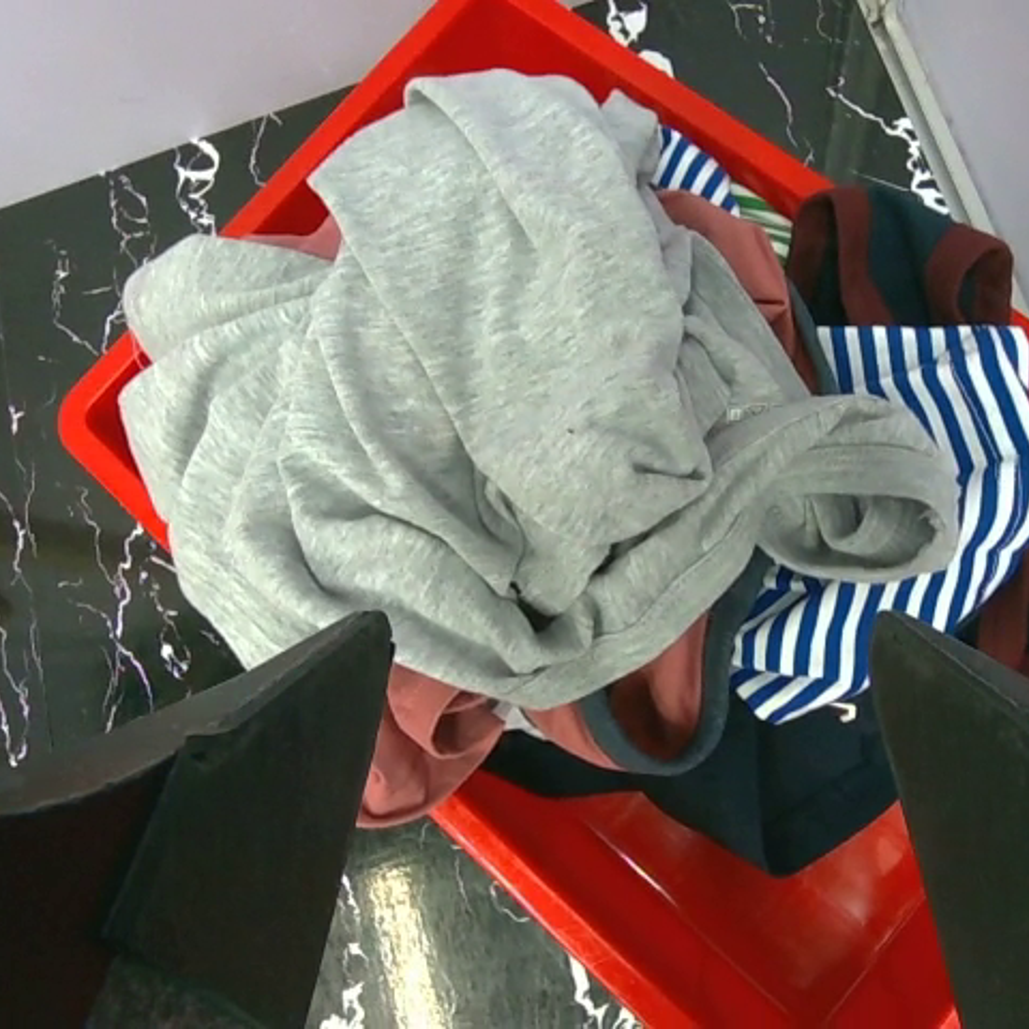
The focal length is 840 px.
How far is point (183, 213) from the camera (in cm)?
46.9
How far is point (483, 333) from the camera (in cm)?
25.2
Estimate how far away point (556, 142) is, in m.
0.244
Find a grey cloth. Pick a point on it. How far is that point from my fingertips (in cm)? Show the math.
Where the fingertips would meet: pixel (626, 633), depth: about 14.9 cm
Grey cloth: pixel (515, 427), depth: about 24.4 cm
Forward = object depth - fingertip depth = 24.4 - 14.9 = 9.5 cm
Right of the fingertips: about -3.3 cm
Down from the fingertips: about -4.7 cm
Straight-line distance = sqrt(forward^2 + right^2 + down^2) = sqrt(9.5^2 + (-3.3)^2 + (-4.7)^2) = 11.1 cm
